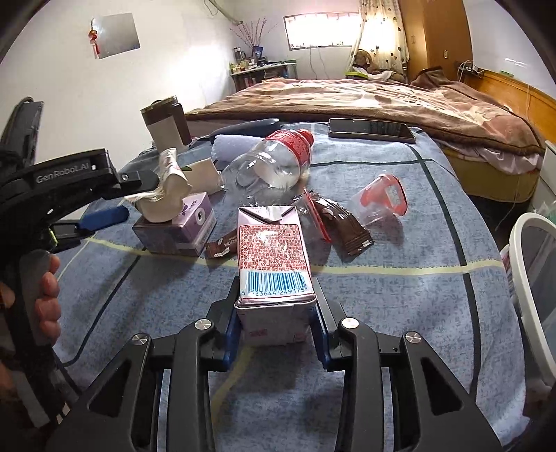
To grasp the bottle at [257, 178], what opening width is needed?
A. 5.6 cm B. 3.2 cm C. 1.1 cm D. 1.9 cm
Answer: A.
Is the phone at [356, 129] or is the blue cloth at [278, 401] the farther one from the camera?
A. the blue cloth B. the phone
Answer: B.
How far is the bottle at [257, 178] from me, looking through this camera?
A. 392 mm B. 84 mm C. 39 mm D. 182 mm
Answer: D.
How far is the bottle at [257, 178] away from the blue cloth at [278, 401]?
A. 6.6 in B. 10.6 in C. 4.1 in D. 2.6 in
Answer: A.
